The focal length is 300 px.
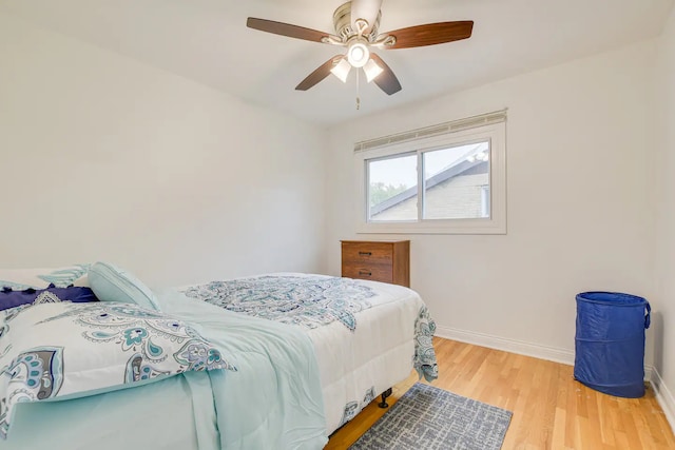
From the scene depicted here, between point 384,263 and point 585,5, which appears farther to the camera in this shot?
point 384,263

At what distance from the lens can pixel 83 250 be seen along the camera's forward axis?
2154 mm

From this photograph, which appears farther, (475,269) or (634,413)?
(475,269)

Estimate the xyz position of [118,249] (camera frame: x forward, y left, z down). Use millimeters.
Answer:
(2314, 1662, 184)

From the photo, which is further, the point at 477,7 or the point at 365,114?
the point at 365,114

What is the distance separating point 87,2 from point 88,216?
1350 mm

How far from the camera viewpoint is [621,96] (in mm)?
2256

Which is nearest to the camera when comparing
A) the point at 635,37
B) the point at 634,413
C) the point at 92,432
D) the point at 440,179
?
the point at 92,432

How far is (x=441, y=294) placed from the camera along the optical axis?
310cm

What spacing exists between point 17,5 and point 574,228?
410 cm

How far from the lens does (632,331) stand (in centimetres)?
195

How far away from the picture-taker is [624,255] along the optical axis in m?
2.25

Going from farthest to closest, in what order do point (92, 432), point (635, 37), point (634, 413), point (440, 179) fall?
point (440, 179)
point (635, 37)
point (634, 413)
point (92, 432)

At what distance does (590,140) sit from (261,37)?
2.59 m

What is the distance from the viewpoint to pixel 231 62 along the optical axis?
2.46m

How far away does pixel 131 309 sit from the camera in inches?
39.8

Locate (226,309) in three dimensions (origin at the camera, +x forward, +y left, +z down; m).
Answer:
(1.52, 0.56, 0.42)

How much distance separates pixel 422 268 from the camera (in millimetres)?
3219

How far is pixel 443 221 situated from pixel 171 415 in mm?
2819

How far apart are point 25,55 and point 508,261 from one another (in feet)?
12.8

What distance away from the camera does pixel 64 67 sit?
2105mm

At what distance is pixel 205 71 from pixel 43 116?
3.80ft

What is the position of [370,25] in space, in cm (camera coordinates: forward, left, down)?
(171, -19, -112)
